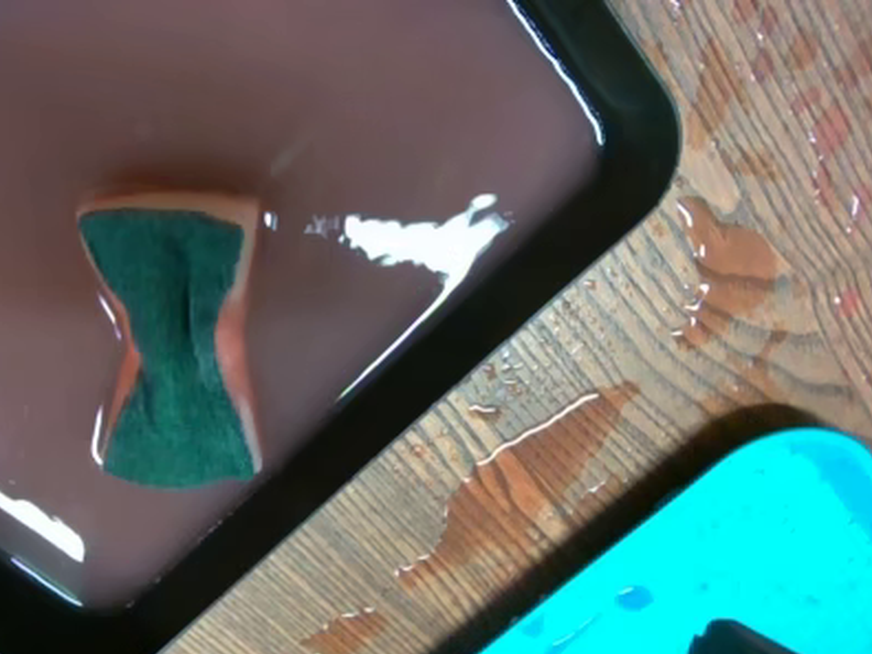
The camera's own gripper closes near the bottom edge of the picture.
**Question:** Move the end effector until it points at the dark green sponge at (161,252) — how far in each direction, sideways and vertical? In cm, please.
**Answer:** Left 5.2 cm, then up 2.0 cm.

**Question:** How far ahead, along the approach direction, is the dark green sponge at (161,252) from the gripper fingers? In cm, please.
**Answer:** 13.1 cm.

